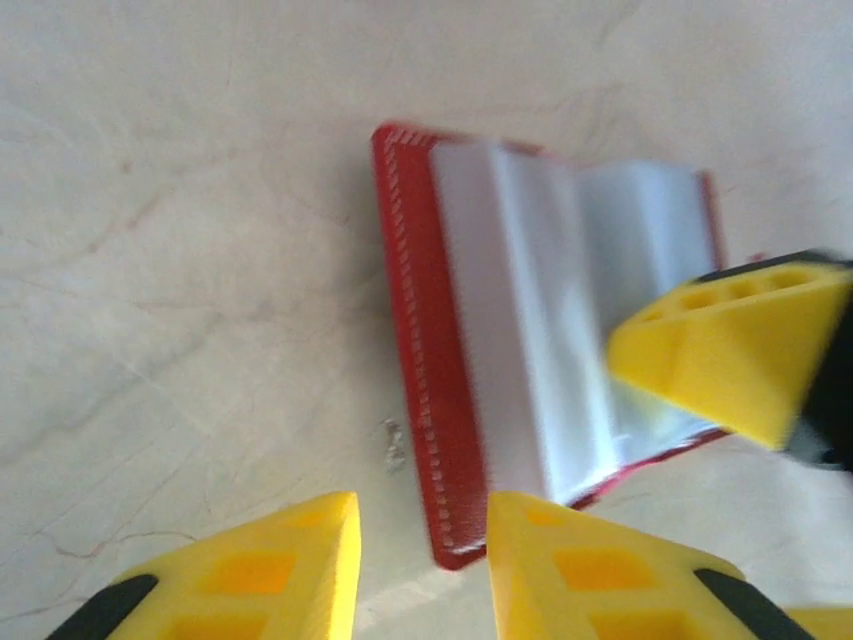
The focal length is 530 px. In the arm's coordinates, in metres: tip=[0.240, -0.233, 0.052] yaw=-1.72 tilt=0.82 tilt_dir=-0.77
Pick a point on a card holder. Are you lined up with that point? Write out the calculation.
Card holder: at (533, 334)
Spot straight below the gripper: (338, 495)
Error right in the picture ≈ 0.040 m
Error up in the picture ≈ 0.038 m
Picture right, in the arm's axes = (cos(yaw), sin(yaw)) = (cos(-1.72), sin(-1.72)) = (-0.149, -0.989)
Picture up, in the arm's axes = (-sin(yaw), cos(yaw)) = (0.989, -0.149)
Move = error right * picture right + error up * picture up = 0.040 * (-0.149, -0.989) + 0.038 * (0.989, -0.149) = (0.032, -0.045) m
Target = tip + move = (0.240, -0.233) + (0.032, -0.045) = (0.272, -0.278) m
Distance to move = sqrt(0.032^2 + (-0.045)^2) = 0.055 m
Lined up (within 0.02 m)? 0.055 >= 0.02, so no
